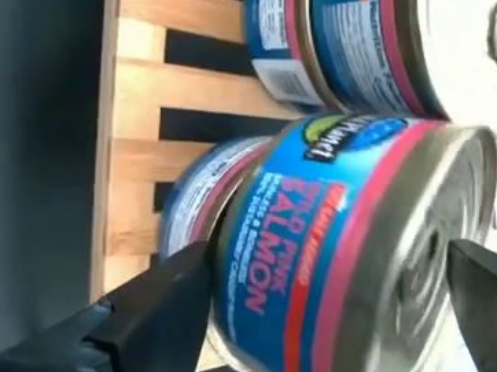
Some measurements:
(1) How far do the arm's fingertips sit from the blue-and-red salmon can @ [350, 258]?
A: 0.024 m
B: 0.071 m
C: 0.042 m
D: 0.122 m
Solution: A
